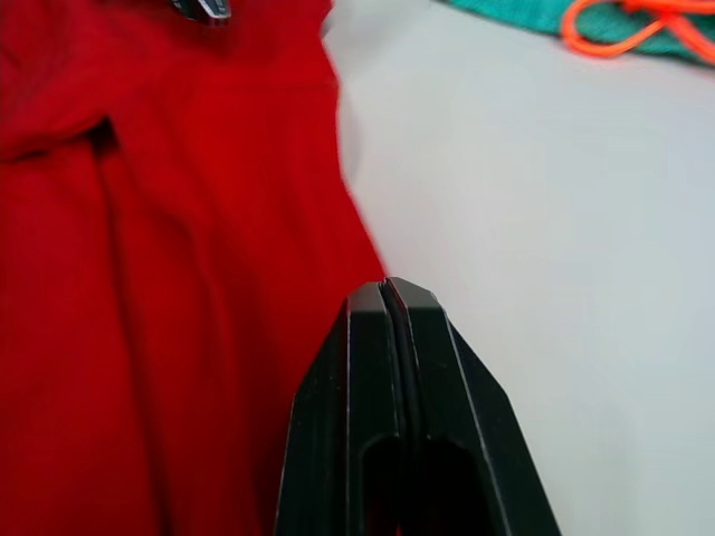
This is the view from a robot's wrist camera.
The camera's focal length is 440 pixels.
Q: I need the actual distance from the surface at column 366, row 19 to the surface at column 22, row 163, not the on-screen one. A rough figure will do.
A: 20 centimetres
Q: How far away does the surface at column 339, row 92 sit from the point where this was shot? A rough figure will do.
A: 20 centimetres
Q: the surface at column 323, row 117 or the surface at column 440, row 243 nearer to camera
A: the surface at column 440, row 243
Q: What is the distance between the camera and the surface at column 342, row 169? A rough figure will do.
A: 17 centimetres
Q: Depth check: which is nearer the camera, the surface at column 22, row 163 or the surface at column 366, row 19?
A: the surface at column 22, row 163
